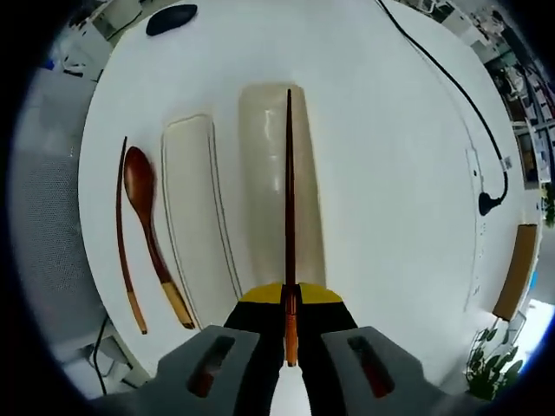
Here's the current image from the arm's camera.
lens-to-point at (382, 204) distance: 6.1 inches
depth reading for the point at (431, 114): 6.5 inches
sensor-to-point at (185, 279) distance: 5.5 inches
